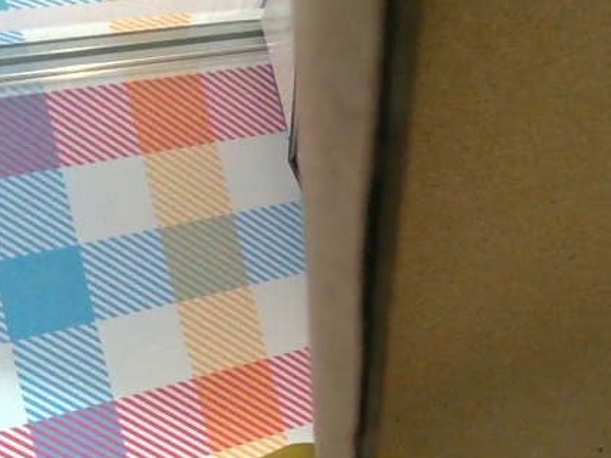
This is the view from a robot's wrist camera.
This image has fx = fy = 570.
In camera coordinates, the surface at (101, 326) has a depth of 61cm.
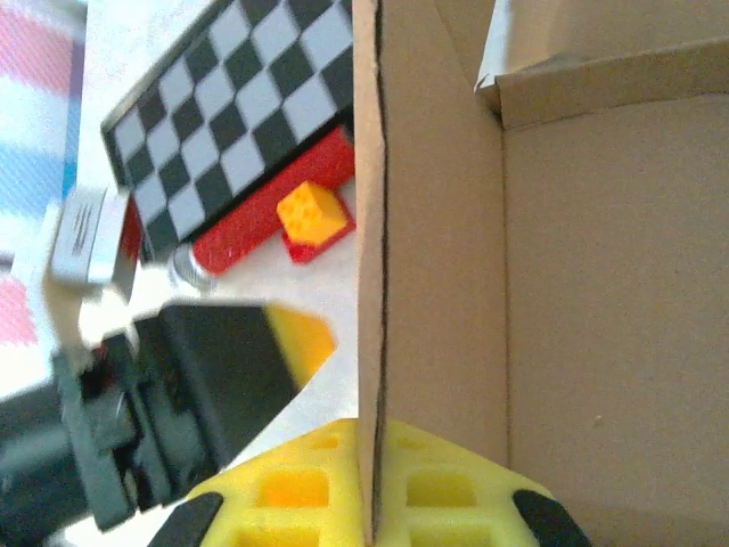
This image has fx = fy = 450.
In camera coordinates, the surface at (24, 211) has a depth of 59cm.
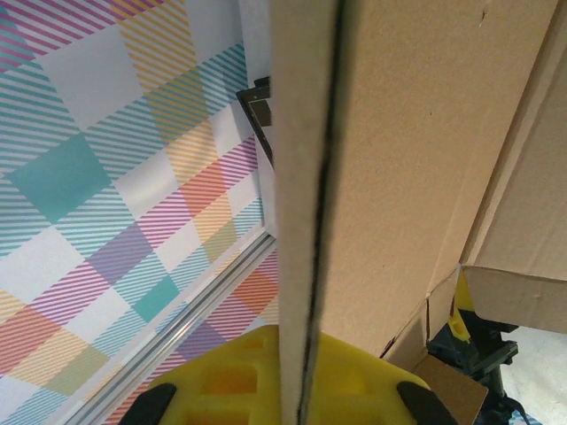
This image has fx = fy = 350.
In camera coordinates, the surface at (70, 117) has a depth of 37cm.
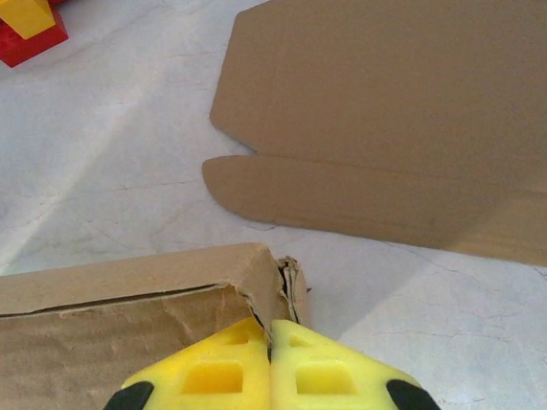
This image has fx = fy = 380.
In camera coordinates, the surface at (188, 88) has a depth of 32cm.
